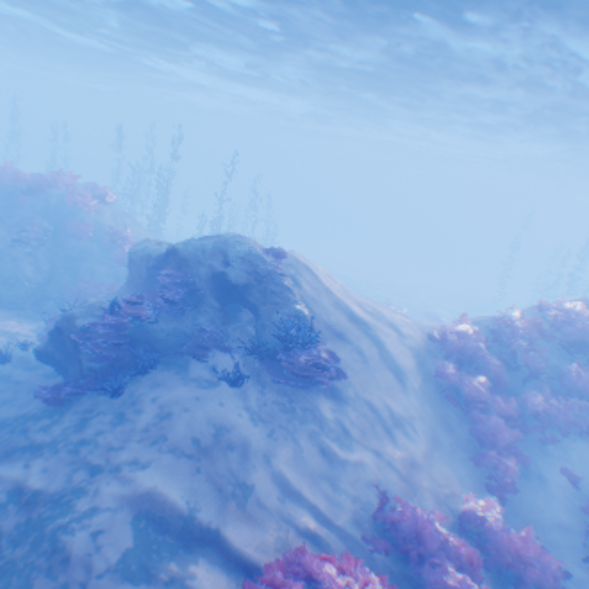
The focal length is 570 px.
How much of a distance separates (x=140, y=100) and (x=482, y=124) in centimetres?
4799

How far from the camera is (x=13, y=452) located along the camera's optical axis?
951 cm

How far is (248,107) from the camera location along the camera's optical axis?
5538 centimetres

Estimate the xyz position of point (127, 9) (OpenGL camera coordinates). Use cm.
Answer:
(-817, 1383, -2688)

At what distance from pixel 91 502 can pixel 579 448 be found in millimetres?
11169

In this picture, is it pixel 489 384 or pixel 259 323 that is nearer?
pixel 259 323

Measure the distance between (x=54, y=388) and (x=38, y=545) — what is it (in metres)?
3.48

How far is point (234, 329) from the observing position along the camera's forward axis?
12.0 m

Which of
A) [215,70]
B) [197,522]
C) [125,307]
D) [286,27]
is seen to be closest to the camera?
[197,522]

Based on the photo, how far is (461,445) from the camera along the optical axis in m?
13.0

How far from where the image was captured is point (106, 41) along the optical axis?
119 feet

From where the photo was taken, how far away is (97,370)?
36.0 ft

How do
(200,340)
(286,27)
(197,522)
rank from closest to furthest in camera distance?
(197,522) → (200,340) → (286,27)

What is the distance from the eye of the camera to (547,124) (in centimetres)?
3416

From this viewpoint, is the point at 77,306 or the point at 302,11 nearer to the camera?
the point at 77,306

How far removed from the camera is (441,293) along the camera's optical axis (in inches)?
1998

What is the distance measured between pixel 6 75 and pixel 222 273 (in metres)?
79.9

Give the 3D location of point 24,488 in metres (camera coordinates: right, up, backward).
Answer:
(-4.31, -3.06, -8.76)

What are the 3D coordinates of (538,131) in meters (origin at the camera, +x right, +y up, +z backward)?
(15.03, 10.25, -36.93)

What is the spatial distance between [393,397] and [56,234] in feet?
51.1

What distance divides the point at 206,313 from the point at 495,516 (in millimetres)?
6648

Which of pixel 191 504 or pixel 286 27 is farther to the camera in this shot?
pixel 286 27

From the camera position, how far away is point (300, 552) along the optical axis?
8656mm
